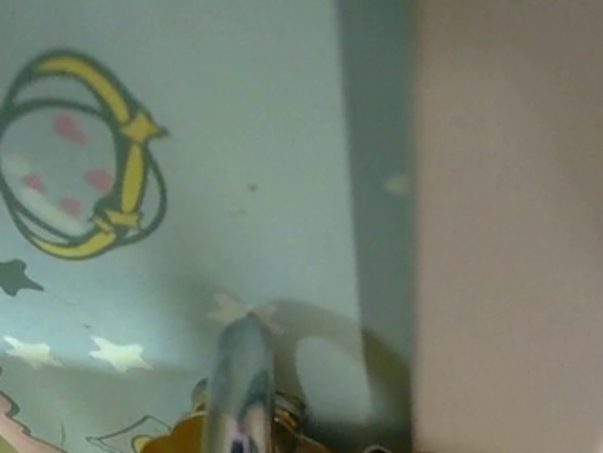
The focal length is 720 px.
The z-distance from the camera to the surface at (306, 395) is 75 millimetres.
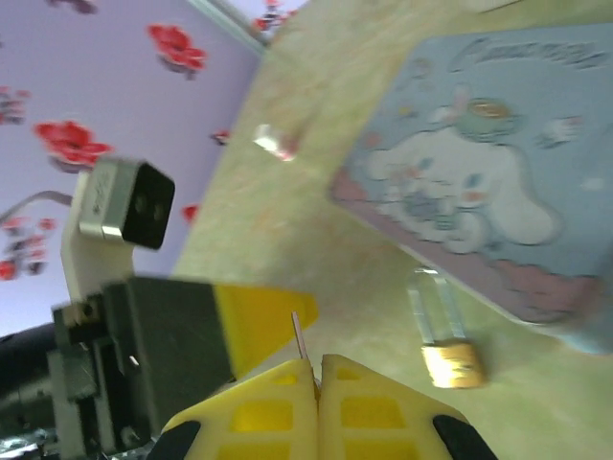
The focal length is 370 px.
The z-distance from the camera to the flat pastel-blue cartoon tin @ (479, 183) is 177 millimetres.
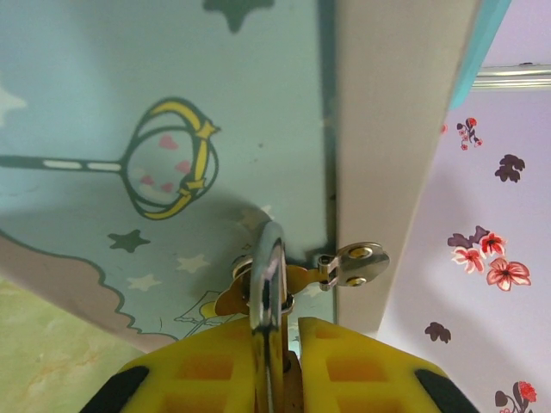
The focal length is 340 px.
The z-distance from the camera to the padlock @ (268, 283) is 62 millimetres.
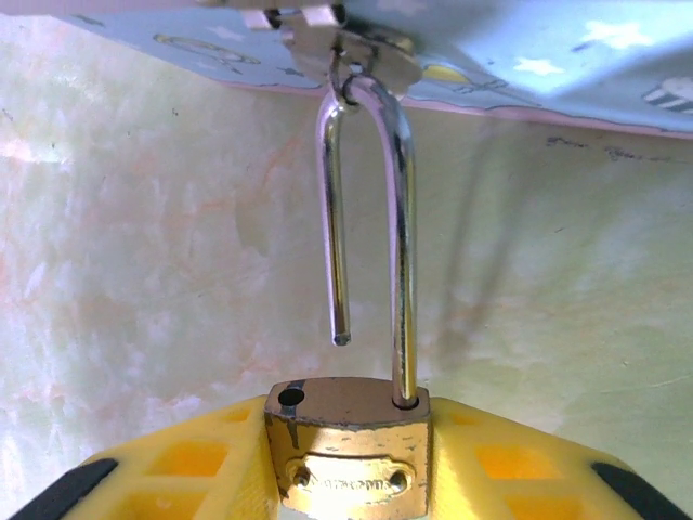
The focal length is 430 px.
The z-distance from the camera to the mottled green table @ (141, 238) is 168 millimetres.
